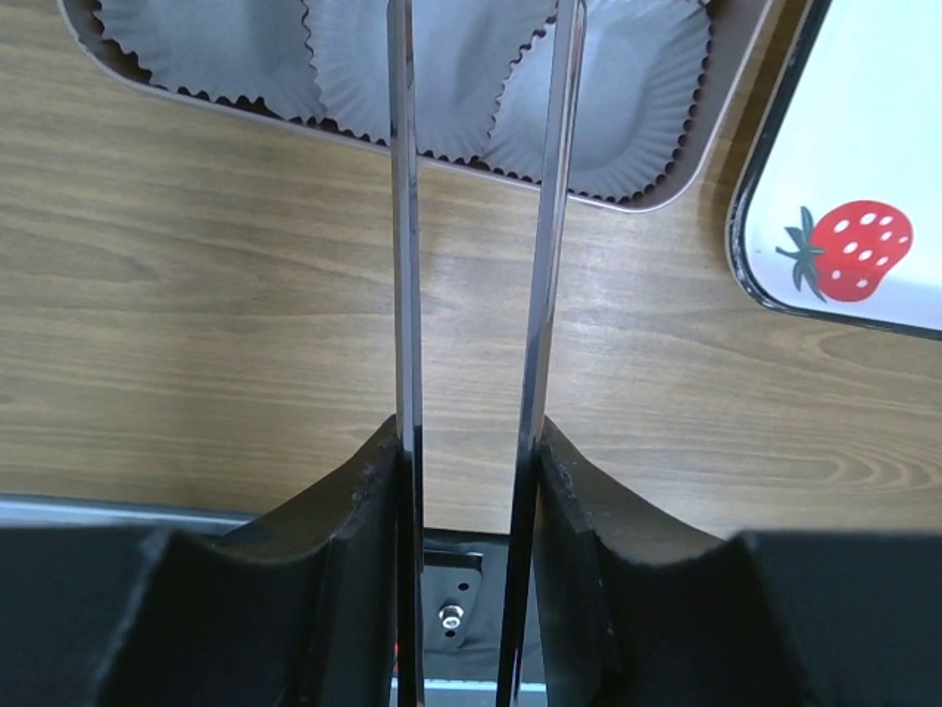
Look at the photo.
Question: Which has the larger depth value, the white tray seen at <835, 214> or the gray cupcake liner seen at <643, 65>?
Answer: The white tray

